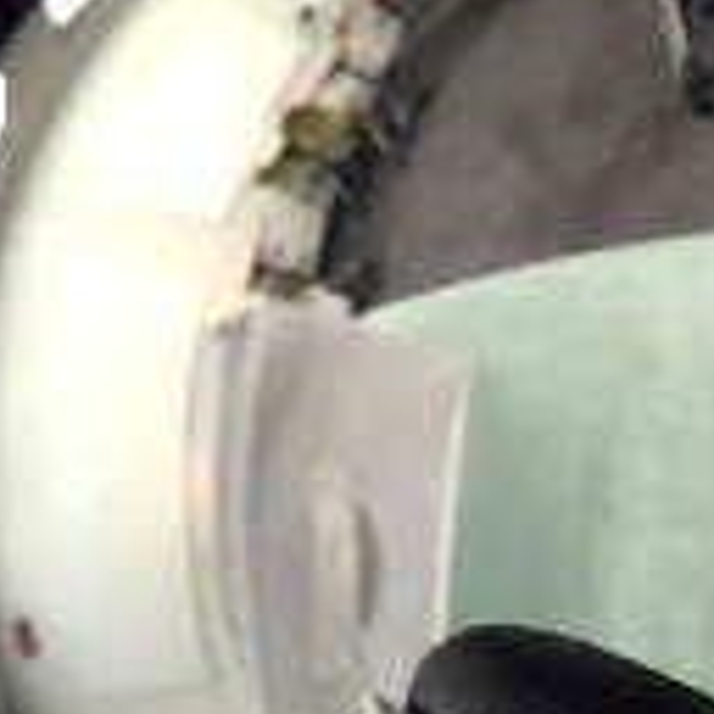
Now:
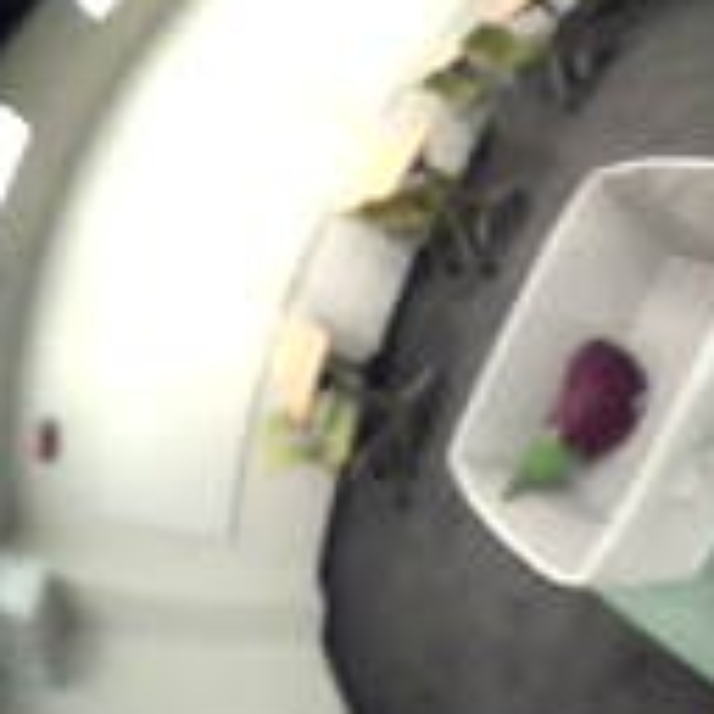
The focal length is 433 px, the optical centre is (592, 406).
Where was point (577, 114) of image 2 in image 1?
[407, 166]
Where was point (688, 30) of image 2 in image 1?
[491, 50]
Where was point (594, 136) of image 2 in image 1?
[425, 185]
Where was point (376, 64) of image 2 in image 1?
[208, 174]
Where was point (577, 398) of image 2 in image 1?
hidden
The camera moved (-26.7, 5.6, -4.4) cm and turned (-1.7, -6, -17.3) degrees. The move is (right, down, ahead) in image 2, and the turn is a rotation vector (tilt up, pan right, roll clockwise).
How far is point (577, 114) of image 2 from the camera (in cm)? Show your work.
Match in image 1: (407, 166)
Lens distortion: too large to triangulate
Estimated depth ~ 210.2 cm
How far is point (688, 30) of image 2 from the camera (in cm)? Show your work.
Match in image 1: (491, 50)
Lens distortion: too large to triangulate
Estimated depth ~ 178.3 cm
